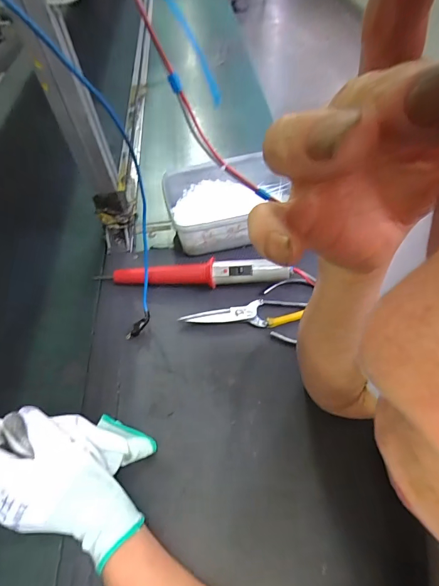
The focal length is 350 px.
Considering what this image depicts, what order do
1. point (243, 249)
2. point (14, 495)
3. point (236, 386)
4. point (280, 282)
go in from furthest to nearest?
point (243, 249)
point (280, 282)
point (236, 386)
point (14, 495)

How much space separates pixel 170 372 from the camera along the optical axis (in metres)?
0.432

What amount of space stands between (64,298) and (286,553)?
41.0cm

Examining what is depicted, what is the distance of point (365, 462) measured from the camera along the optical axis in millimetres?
339

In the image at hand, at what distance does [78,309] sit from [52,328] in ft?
0.134

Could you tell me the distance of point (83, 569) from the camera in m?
0.320

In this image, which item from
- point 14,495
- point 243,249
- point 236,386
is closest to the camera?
point 14,495

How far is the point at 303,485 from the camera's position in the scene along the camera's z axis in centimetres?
34.5

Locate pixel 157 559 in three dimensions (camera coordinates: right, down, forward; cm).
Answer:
(-5.2, 22.2, 29.1)

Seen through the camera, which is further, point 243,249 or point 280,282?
point 243,249

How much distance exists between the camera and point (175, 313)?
0.490 meters

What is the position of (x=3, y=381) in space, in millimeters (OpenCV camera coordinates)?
(-272, 111, 440)

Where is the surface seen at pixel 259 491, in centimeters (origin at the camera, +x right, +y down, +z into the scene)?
(4.0, 19.8, 34.8)

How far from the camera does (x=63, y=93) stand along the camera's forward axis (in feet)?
1.333

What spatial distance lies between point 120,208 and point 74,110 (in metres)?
0.145

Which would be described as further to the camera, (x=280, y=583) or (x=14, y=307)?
(x=14, y=307)

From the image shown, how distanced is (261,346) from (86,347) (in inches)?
9.02

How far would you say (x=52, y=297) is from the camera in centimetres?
50.6

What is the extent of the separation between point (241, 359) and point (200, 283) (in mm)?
127

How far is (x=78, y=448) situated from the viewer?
325 mm

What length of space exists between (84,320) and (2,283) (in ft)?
0.474

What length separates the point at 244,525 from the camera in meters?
0.335

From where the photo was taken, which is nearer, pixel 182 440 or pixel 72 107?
pixel 182 440
